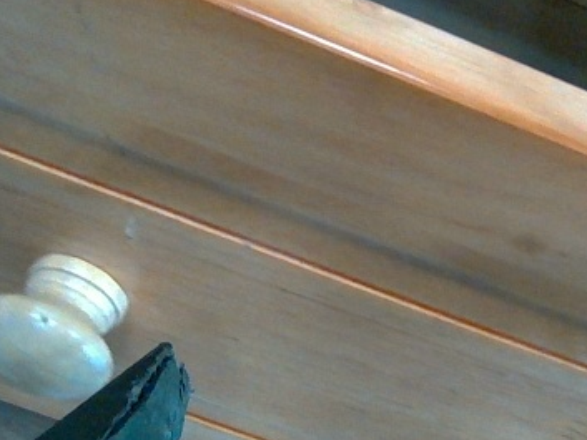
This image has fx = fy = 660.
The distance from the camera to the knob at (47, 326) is 12 centimeters.
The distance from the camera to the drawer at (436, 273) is 10 centimeters.
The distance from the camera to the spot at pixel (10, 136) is 11 centimeters.
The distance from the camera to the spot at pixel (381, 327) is 11 centimeters.
